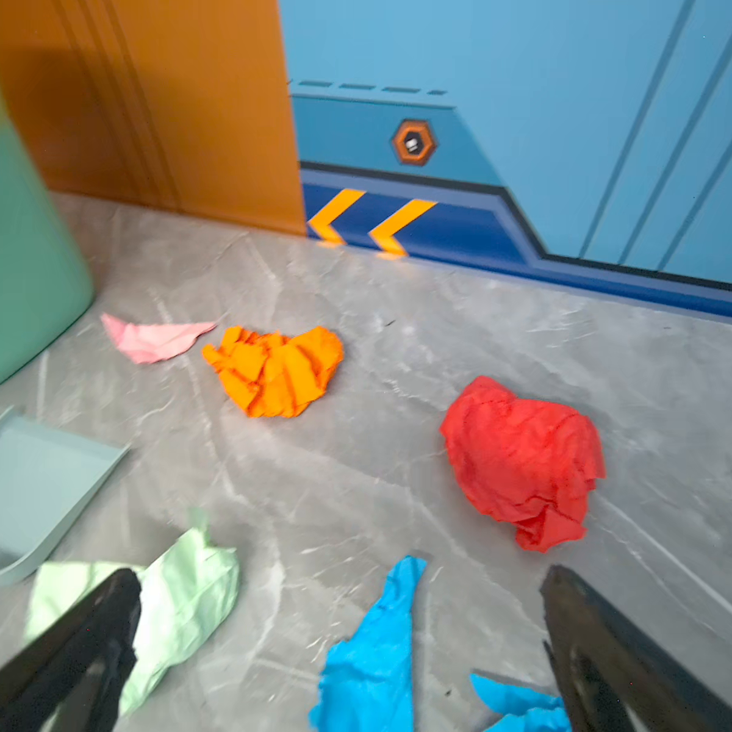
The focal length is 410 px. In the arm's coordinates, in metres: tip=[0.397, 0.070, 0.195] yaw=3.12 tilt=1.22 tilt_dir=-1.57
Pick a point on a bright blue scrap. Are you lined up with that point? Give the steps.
Bright blue scrap: at (377, 653)
Going straight down, the gripper lands at: (354, 689)
Error right in the image ~ 0.015 m
Error up in the image ~ 0.015 m
Image right, in the arm's axes = (cos(yaw), sin(yaw)) = (cos(3.12), sin(3.12)) = (-1.000, 0.022)
Image up, in the arm's axes = (-sin(yaw), cos(yaw)) = (-0.022, -1.000)
Move = error right * image right + error up * image up = 0.015 * (-1.000, 0.022) + 0.015 * (-0.022, -1.000) = (-0.015, -0.015) m
Goal = tip + move = (0.397, 0.070) + (-0.015, -0.015) = (0.382, 0.055) m
Distance to move = sqrt((-0.015)**2 + (-0.015)**2) = 0.021 m
Lined up (within 0.02 m)? 0.021 >= 0.02, so no
